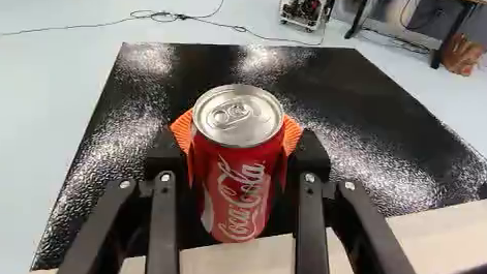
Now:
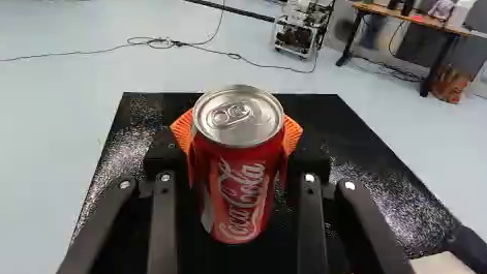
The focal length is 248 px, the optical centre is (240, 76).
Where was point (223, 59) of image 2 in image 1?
[229, 32]
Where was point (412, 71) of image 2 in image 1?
[423, 43]
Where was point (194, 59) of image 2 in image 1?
[199, 32]
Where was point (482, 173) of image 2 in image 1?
out of view
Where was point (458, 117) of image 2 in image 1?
[470, 89]
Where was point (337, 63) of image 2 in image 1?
[346, 36]
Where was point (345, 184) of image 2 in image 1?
on the gripper
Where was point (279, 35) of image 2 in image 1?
[286, 7]
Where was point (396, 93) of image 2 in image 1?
[406, 65]
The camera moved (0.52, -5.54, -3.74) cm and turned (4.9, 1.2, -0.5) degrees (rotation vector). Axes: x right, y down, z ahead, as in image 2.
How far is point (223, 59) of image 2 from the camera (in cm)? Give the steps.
In image 1: (229, 32)
Lens distortion: small
With the camera's turn undone = (229, 32) rotated by (-4.9, -1.2, 0.5) degrees = (224, 53)
Parallax in y = 53 - 59 = -6 px, too small to triangulate
Estimated depth ≈ 257.9 cm
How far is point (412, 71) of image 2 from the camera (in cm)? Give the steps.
In image 1: (423, 43)
Lens distortion: small
With the camera's turn undone = (423, 43) rotated by (-4.9, -1.2, 0.5) degrees = (414, 66)
Parallax in y = 66 - 71 = -5 px, too small to triangulate
Estimated depth ≈ 304.4 cm
